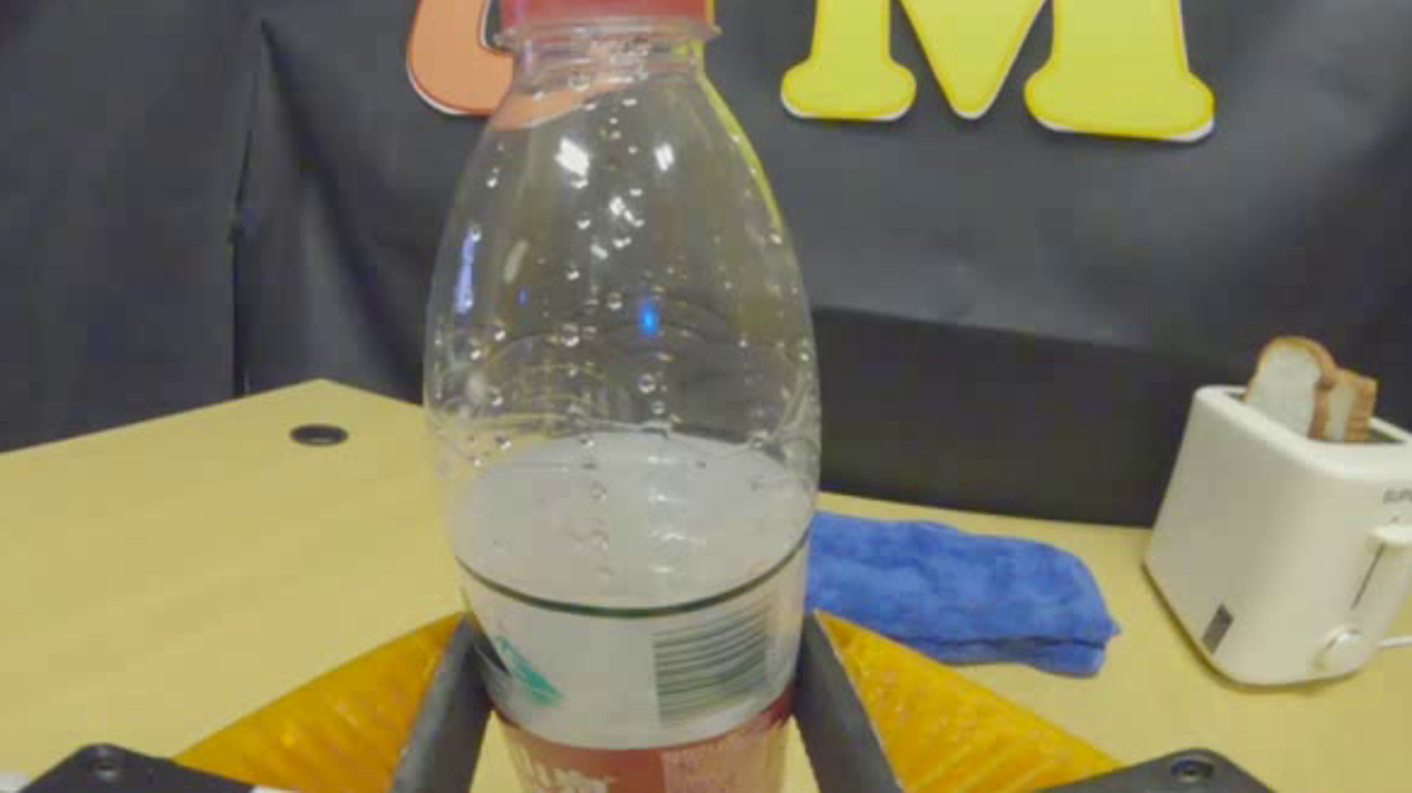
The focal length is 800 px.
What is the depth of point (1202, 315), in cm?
50.1
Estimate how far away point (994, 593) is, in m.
0.41
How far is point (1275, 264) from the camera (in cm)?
46.2
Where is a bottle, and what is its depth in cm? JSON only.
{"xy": [620, 366], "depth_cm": 10.5}
